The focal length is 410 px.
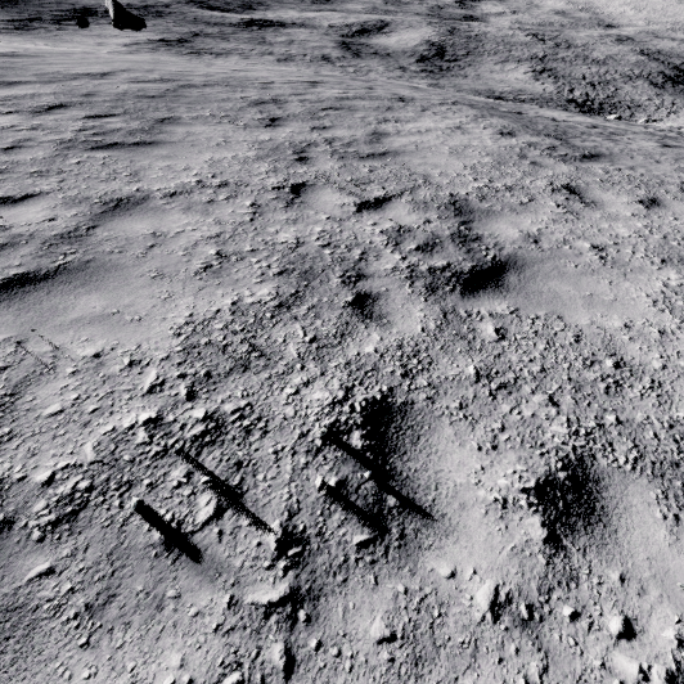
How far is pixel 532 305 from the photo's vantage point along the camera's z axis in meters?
3.72

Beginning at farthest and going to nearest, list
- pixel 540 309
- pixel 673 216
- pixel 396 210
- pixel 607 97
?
1. pixel 607 97
2. pixel 673 216
3. pixel 396 210
4. pixel 540 309

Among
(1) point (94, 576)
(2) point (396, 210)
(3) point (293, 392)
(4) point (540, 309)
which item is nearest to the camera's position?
(1) point (94, 576)

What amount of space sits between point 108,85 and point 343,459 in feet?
38.3

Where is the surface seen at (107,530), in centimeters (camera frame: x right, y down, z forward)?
(-107, 86, 180)

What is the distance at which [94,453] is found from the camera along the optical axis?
210 centimetres

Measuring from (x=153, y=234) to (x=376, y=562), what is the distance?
3.71 m

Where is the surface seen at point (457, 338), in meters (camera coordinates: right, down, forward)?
(0.88, -0.02, 3.22)

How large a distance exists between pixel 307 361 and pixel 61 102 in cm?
892

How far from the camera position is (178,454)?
7.06 ft

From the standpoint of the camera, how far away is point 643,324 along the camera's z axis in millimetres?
3596

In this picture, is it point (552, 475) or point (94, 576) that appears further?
point (552, 475)

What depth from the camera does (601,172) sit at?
7.26 meters

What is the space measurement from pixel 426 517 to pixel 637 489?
1.21 m

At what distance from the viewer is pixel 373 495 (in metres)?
2.08

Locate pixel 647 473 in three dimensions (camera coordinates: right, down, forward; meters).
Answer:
(1.71, 0.75, 2.36)

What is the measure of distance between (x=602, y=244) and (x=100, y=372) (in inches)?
205

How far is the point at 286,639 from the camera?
5.06ft

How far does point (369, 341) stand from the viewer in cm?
310

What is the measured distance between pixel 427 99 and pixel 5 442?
563 inches

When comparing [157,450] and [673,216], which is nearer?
[157,450]

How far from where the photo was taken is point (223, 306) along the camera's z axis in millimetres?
3264

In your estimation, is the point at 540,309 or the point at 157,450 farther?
the point at 540,309
